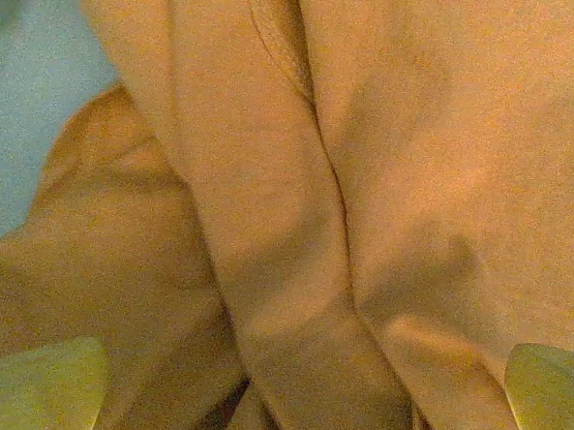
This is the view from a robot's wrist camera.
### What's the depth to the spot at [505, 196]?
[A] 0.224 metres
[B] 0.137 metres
B

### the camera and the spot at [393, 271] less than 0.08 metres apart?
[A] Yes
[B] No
B

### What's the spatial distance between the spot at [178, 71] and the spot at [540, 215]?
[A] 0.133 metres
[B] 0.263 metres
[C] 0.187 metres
A

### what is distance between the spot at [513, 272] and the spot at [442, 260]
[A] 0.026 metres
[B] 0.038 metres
A

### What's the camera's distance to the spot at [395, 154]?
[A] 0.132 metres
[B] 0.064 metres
A

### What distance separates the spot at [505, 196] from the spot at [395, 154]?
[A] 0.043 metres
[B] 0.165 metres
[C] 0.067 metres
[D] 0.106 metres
A

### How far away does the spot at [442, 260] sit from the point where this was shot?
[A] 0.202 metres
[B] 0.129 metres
B

